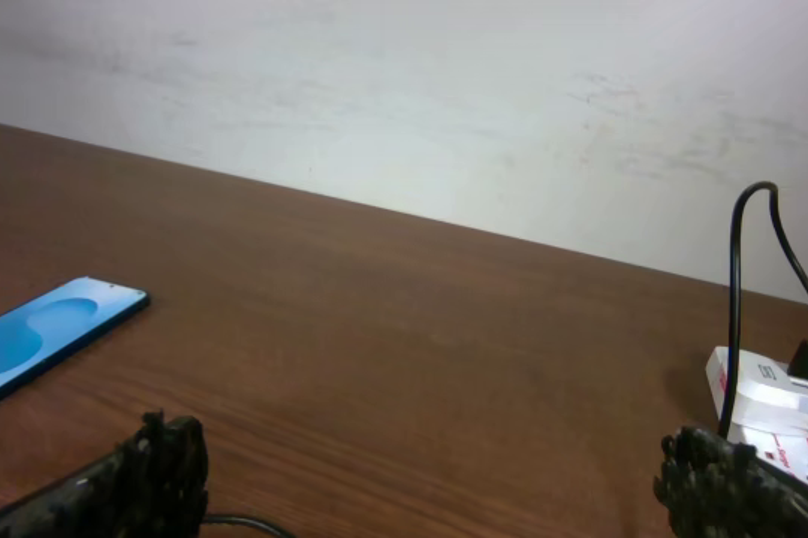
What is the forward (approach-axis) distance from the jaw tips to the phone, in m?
0.220 m

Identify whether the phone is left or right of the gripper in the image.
left

